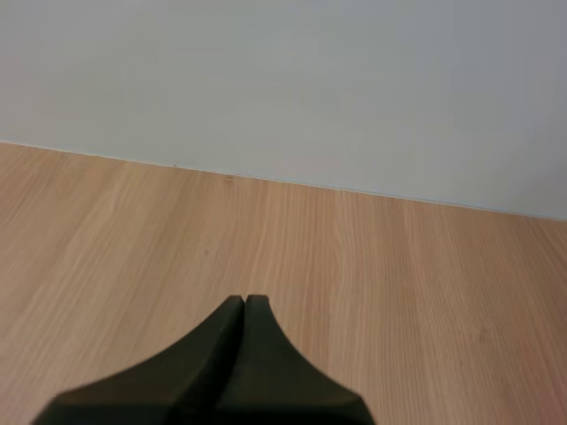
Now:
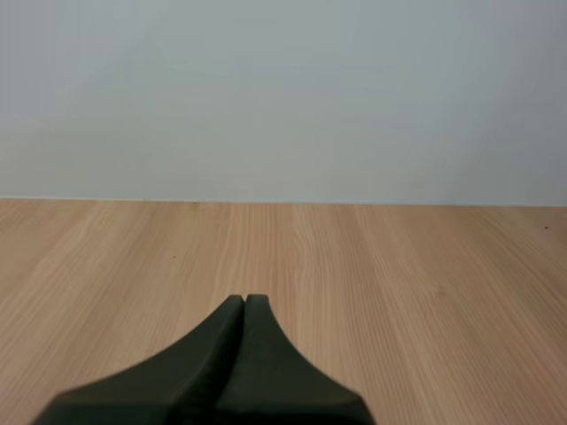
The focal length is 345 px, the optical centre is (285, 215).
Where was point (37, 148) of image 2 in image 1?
[59, 102]
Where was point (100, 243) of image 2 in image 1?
[129, 224]
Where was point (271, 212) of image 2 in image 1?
[311, 201]
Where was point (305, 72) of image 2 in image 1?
[380, 53]
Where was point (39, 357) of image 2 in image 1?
[75, 367]
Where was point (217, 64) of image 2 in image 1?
[271, 31]
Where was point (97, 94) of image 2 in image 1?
[124, 51]
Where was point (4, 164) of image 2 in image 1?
[25, 114]
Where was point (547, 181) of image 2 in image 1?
out of view
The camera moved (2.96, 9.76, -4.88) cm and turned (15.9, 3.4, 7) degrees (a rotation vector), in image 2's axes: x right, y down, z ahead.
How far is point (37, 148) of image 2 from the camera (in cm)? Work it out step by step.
Same point in image 1: (59, 102)
Lens distortion: small
Without the rotation = (59, 102) rotated by (-15.9, -3.4, -7) degrees = (32, 228)
Parallax in y = 228 − 148 = 80 px
Pixels from centre = 228 − 215 = 13 px
Depth = (focal length × move down − pixels from centre × move ahead) ÷ parallax = (345 × 9.76 − 13 × (-4.88)) ÷ 80 = (3367.2 − (-63.44)) ÷ 80 = 3430.64 ÷ 80 = 42.9 cm
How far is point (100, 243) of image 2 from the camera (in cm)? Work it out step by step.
Same point in image 1: (129, 224)
Lens distortion: small
Without the rotation = (129, 224) rotated by (-15.9, -3.4, -7) degrees = (102, 347)
Parallax in y = 347 − 243 = 104 px
Pixels from centre = 347 − 215 = 132 px
Depth = (focal length × move down − pixels from centre × move ahead) ÷ parallax = (345 × 9.76 − 132 × (-4.88)) ÷ 104 = (3367.2 − (-644.16)) ÷ 104 = 4011.36 ÷ 104 = 38.6 cm
